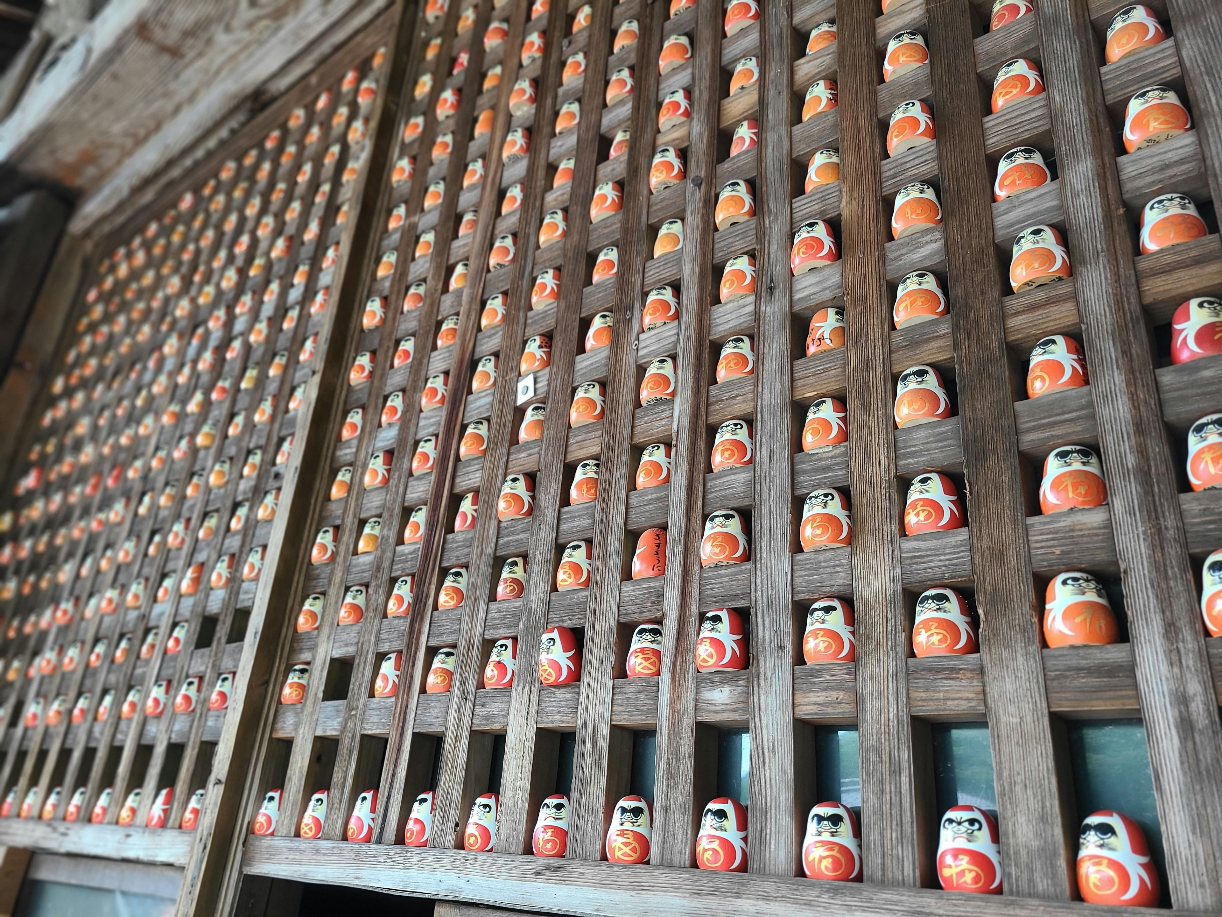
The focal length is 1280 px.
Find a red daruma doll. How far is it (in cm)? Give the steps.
Location: (1115, 862)
Edge pixels: (1094, 813), (1134, 906)
Apparent span = √((1134 - 1094)² + (906 - 813)²) = 101 px
True span ≈ 5.9 cm
Distance = focal length · true span / apparent span = 1280 · 5.9 / 101 = 74.8 cm
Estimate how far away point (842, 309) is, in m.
1.03
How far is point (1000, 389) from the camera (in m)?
0.89
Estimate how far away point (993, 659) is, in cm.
82.4
